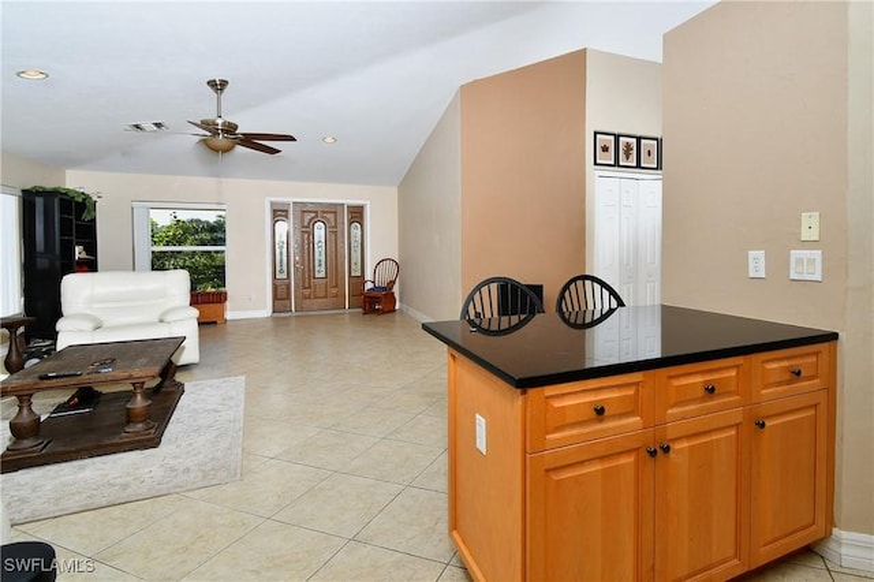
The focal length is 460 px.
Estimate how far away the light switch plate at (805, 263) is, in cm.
180.0
